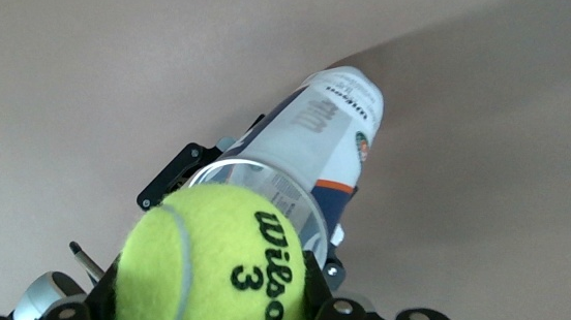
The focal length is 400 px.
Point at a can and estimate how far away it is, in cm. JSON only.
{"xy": [300, 156], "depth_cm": 20.3}
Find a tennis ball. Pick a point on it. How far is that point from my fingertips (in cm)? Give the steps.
Where the fingertips would meet: pixel (216, 266), depth ≈ 16.4 cm
Tennis ball: pixel (211, 279), depth ≈ 11.1 cm
Forward = object depth − fingertip depth = 11.1 − 16.4 = -5.3 cm
Right of the fingertips ≈ 0.2 cm
Down from the fingertips ≈ -1.6 cm
Total distance = √(forward² + right² + down²) = √((-5.3)² + 0.2² + (-1.6)²) = 5.5 cm
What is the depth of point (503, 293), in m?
0.376
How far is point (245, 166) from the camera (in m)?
0.190
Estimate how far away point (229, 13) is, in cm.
38.4
